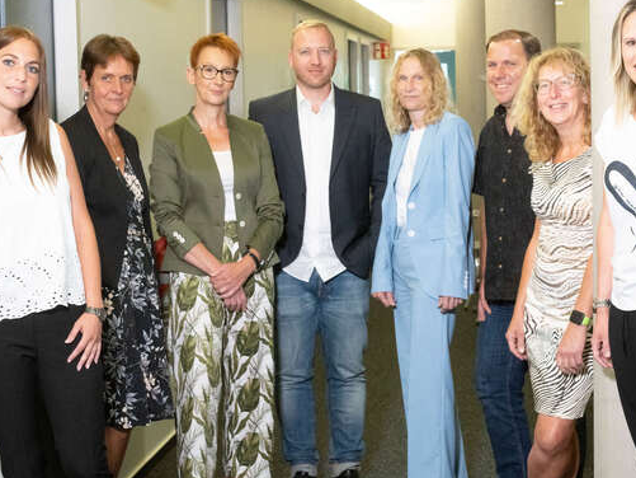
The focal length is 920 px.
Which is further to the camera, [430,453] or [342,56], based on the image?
[342,56]

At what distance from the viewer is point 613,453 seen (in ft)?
9.54

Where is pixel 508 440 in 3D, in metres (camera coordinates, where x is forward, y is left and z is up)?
(3.74, -0.78, -0.82)

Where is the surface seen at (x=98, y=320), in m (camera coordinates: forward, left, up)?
(2.97, 0.71, -0.26)

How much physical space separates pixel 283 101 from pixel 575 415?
6.13 feet

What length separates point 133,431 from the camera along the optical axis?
4540 mm

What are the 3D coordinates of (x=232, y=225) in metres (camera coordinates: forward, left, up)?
(3.77, 0.35, 0.05)

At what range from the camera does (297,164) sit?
4039mm

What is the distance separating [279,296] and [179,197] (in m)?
0.67

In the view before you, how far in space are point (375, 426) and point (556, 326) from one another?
2.31m

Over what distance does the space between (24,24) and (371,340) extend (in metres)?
4.56

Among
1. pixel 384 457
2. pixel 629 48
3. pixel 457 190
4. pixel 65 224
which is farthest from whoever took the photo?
pixel 384 457

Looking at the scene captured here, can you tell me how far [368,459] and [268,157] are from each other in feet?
5.74

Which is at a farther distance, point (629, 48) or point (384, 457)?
point (384, 457)

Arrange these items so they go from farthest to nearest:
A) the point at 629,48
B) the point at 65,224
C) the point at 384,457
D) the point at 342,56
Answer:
1. the point at 342,56
2. the point at 384,457
3. the point at 65,224
4. the point at 629,48

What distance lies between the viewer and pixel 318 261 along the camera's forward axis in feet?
13.2

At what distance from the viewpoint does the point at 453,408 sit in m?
3.76

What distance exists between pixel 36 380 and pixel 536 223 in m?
1.85

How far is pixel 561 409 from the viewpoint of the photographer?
3.19 m

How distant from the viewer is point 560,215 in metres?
3.15

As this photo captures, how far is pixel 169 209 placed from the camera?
3.70 m

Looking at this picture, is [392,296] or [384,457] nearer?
[392,296]

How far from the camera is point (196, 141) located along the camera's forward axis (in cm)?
376
